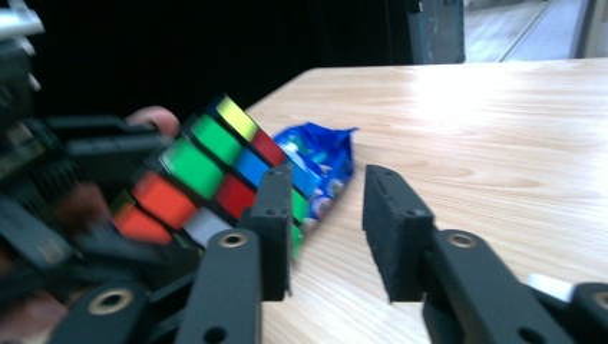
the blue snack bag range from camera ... 0.351 m
